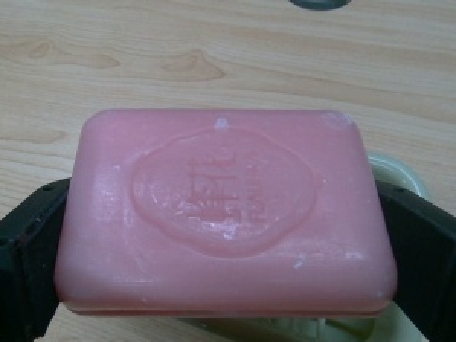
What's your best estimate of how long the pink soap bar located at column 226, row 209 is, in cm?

7.2 cm

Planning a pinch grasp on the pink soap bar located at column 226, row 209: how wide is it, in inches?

1.9 in

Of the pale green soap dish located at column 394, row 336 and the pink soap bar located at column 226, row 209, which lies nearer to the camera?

the pink soap bar

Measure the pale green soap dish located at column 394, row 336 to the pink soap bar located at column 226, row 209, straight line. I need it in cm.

8.5 cm

